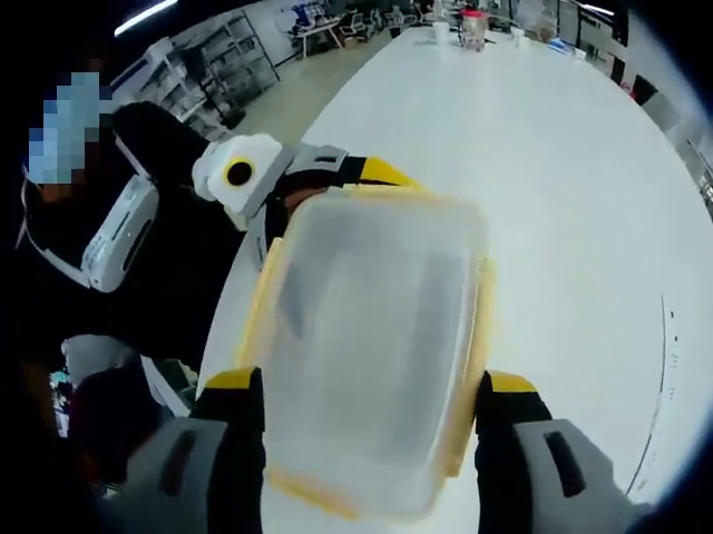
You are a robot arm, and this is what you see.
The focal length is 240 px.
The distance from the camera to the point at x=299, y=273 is 22.7 cm.
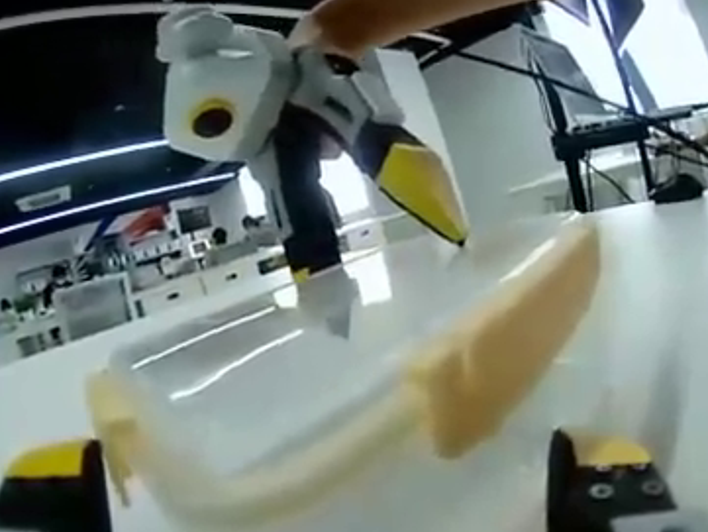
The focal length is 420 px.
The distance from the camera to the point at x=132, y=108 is 353.5 cm.
